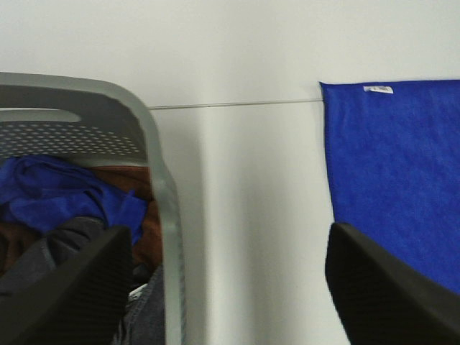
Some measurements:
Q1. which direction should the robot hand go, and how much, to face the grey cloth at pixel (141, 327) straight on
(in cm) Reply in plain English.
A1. Centering the claw on the grey cloth at pixel (141, 327) means moving it 7.5 centimeters to the left and 18.0 centimeters down.

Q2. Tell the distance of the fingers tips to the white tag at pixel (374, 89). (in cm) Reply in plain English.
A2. Distance from the fingertips to the white tag at pixel (374, 89): 39.0 centimeters.

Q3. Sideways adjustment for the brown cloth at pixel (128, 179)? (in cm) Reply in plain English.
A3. The left-right offset of the brown cloth at pixel (128, 179) with respect to the end effector is 10.7 centimeters to the left.

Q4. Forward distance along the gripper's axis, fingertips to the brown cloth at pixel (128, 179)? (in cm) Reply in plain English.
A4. The along-axis distance from the fingertips to the brown cloth at pixel (128, 179) works out to 25.6 centimeters.

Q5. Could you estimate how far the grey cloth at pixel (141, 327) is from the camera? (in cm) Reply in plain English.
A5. The grey cloth at pixel (141, 327) sits 31.6 centimeters from the camera.

